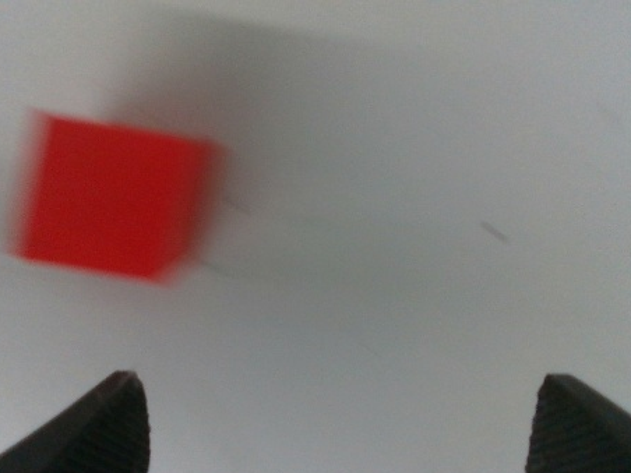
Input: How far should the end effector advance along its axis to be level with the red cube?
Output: Roughly 8.4 centimeters ahead of the tips.
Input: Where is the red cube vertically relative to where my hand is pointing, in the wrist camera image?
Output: 1.9 centimeters up in the tool frame.
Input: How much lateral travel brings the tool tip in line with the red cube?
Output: Approximately 6.4 centimeters to the left.
